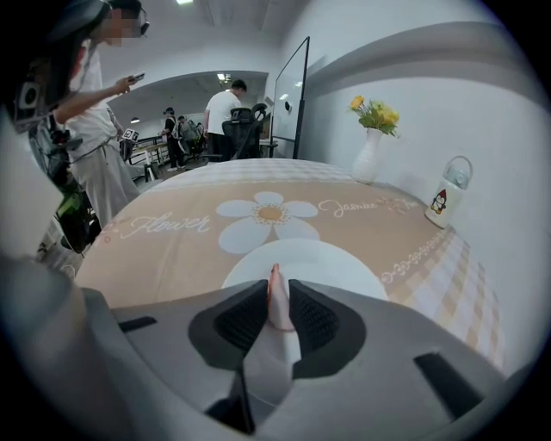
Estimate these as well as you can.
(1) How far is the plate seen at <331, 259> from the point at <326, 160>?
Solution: It comes to 1194mm.
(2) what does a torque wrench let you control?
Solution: How tightly a fastener is turned
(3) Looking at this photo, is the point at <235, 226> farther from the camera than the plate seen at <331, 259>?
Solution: yes
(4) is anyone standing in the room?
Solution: Yes, several people
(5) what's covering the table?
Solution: A beige tablecloth with a flower print and checked edges
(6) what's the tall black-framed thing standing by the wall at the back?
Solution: Looks like a whiteboard
